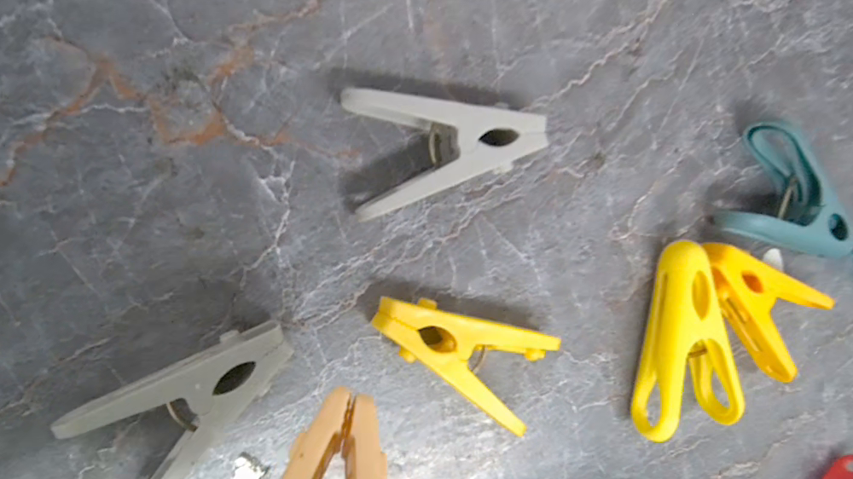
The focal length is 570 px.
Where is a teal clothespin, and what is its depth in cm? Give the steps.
Location: (812, 226)
Opposite edges: (779, 246), (808, 150)
Apparent size = √((808 − 779)² + (246 − 150)²) = 100 px
Actual size ≈ 3.1 cm
Distance from the camera = focal length × actual size ÷ apparent size = 570 × 3.1 ÷ 100 = 17.7 cm
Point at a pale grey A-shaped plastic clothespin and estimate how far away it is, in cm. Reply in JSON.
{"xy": [476, 137], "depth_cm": 14.5}
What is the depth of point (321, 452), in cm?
9.1
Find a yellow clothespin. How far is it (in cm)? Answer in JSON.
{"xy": [437, 336], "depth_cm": 15.9}
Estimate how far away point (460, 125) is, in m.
0.14
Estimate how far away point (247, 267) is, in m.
0.14
